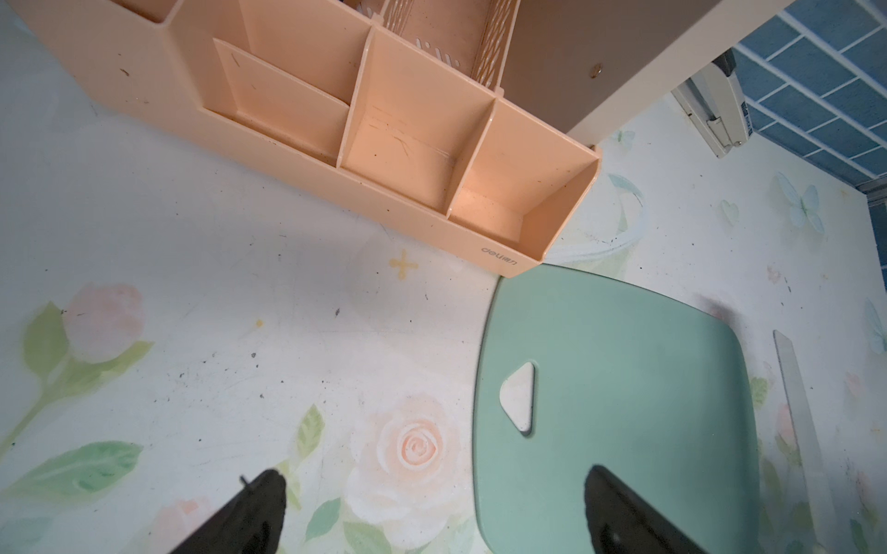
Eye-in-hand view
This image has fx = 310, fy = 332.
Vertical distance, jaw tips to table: 147mm
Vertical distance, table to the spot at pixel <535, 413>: 0mm
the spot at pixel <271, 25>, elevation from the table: 63mm
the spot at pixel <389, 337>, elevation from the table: 0mm
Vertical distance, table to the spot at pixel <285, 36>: 61mm
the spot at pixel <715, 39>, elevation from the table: 173mm
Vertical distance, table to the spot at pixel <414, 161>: 35mm
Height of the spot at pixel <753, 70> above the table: 41mm
